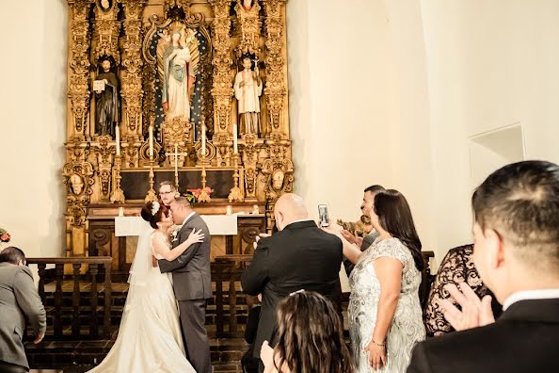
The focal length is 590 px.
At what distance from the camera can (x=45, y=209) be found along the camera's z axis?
32.6ft

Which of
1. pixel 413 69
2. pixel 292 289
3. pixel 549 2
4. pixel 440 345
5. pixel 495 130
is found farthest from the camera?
pixel 413 69

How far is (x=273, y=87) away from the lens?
10278 mm

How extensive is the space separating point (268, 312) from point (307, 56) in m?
7.66

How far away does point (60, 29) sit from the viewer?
33.5 feet

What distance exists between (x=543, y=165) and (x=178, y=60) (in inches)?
379

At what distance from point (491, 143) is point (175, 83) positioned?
5599 mm

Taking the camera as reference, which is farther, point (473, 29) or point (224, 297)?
point (224, 297)

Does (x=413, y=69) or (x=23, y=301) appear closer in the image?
(x=23, y=301)

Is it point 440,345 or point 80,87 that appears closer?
point 440,345

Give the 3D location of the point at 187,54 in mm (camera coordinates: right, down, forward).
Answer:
(-1644, -2369, 10437)

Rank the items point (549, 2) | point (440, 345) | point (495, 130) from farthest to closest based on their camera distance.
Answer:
point (495, 130)
point (549, 2)
point (440, 345)

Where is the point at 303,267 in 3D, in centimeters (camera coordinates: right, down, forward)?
(13, 46, 339)

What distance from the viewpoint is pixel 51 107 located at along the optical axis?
10106 mm

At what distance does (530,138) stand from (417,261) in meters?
3.13

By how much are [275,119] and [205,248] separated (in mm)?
5398

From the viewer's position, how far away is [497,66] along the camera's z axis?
642 cm

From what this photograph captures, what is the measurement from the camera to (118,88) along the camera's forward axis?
10.4 meters

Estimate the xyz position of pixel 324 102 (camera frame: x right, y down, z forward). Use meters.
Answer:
(0.78, -1.48, 10.45)

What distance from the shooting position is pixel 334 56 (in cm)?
1049

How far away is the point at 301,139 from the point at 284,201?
275 inches

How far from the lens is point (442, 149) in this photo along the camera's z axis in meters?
7.52

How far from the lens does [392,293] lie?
10.2 ft
